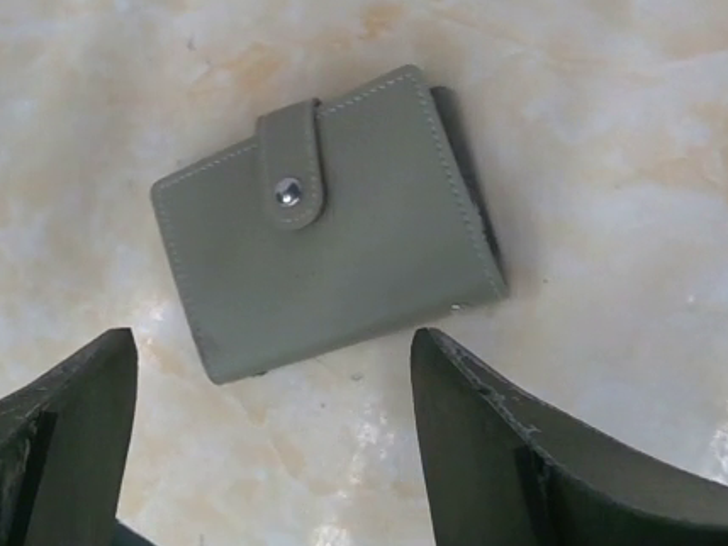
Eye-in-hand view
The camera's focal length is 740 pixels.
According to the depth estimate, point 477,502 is 10.3 cm from the camera.
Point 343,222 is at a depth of 23.5 cm.
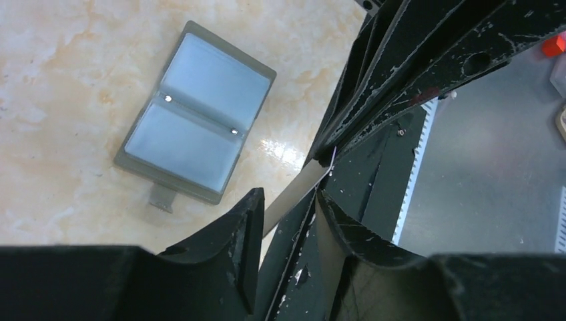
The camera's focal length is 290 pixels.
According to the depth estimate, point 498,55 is 10.3 cm from the camera.
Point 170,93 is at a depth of 27.7 cm.
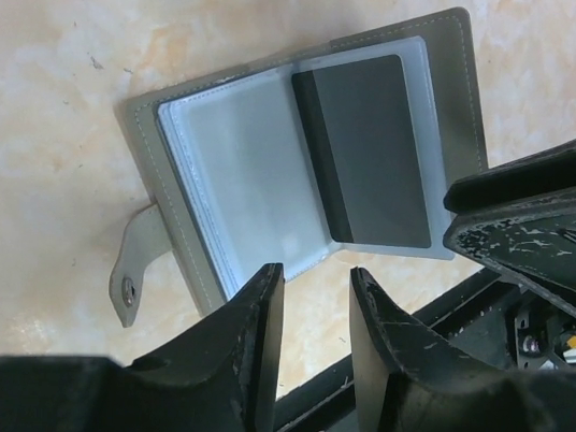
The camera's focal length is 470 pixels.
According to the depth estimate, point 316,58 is 20.2 cm from the camera.
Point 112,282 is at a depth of 18.6 cm.
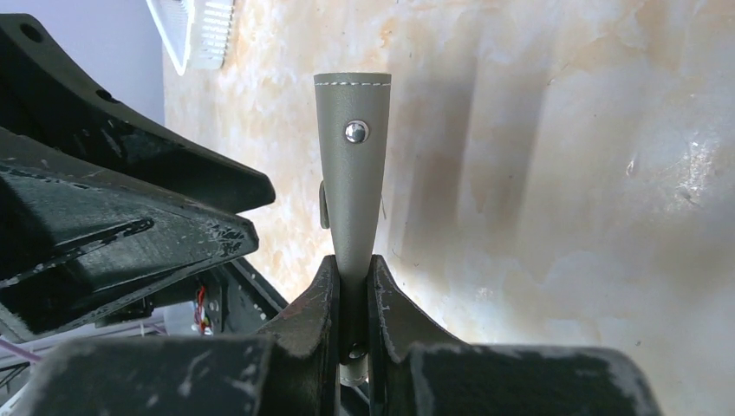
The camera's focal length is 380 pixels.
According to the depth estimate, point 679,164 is 10.7 cm from the camera.
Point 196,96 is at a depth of 49.0 cm.
